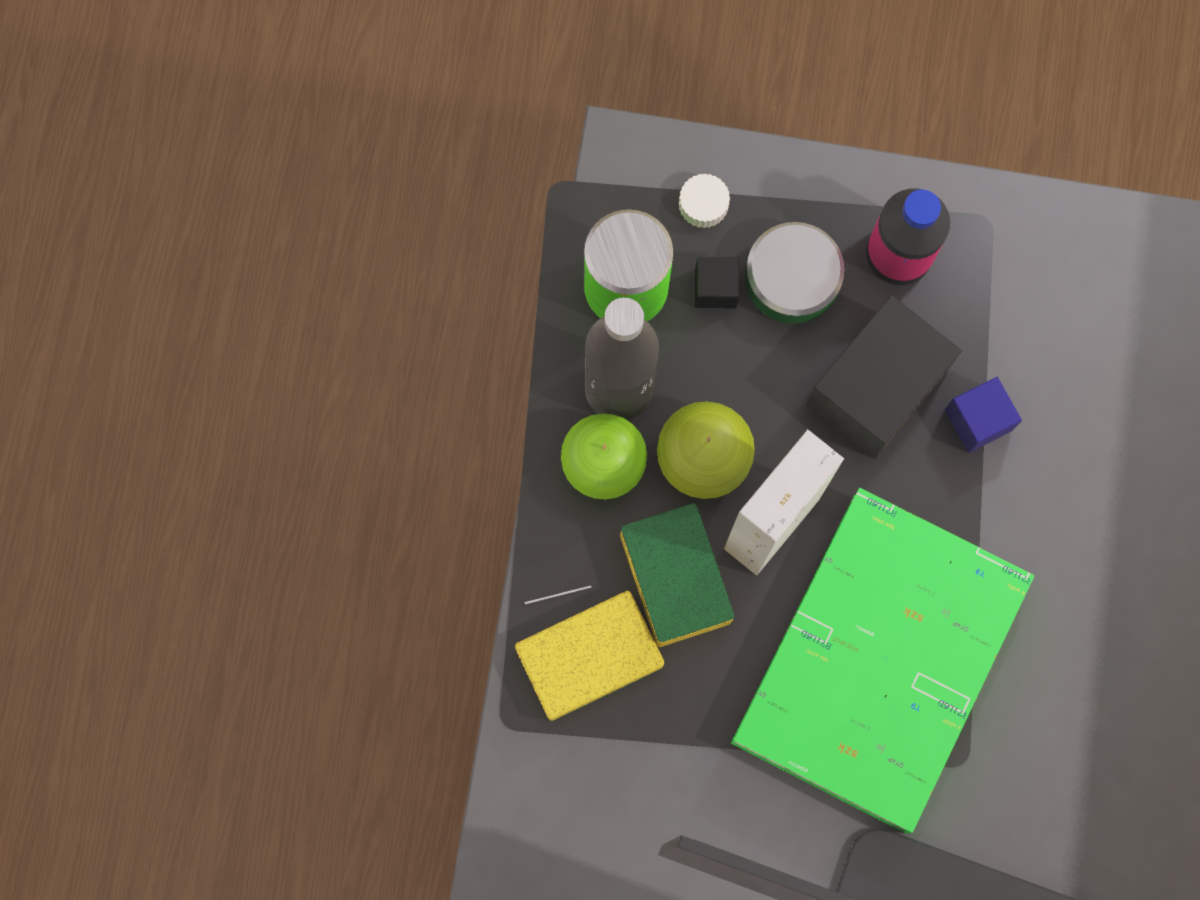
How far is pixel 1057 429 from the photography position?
180.8 centimetres

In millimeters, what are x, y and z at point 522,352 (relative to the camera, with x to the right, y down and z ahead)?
(-102, -128, 2720)

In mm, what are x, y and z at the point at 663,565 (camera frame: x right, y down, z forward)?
(53, 97, 1739)

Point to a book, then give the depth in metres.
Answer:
(883, 661), 1.728 metres

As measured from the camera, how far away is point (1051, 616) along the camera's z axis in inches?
69.82

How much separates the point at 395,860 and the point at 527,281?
77.0cm

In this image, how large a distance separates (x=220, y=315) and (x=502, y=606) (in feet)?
3.572

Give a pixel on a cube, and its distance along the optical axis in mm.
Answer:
(717, 282), 1793 mm

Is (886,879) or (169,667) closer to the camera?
(886,879)

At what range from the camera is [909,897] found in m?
1.714

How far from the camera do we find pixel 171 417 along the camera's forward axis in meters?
2.698

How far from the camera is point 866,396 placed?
174.7 centimetres

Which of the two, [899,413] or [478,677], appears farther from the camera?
[478,677]

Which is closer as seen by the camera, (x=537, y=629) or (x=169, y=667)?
(x=537, y=629)

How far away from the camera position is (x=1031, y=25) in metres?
2.822

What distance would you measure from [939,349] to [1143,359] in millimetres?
202

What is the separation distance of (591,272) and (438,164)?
1098mm

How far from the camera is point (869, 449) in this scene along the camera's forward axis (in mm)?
1786

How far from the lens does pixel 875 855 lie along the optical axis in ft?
5.645
